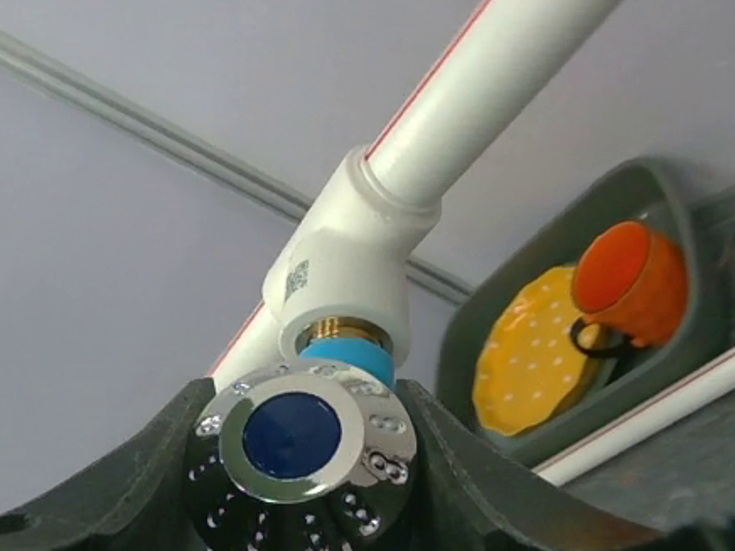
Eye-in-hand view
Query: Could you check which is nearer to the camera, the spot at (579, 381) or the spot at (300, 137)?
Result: the spot at (579, 381)
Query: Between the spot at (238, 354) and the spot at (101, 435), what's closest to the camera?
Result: the spot at (238, 354)
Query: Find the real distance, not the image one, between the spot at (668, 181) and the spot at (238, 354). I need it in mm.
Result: 482 mm
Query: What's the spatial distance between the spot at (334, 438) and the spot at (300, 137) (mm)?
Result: 695 mm
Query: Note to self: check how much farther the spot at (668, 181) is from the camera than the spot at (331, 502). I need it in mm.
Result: 505 mm
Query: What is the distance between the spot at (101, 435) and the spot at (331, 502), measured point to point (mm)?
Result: 674 mm
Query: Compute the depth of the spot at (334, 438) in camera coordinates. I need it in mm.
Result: 107 mm
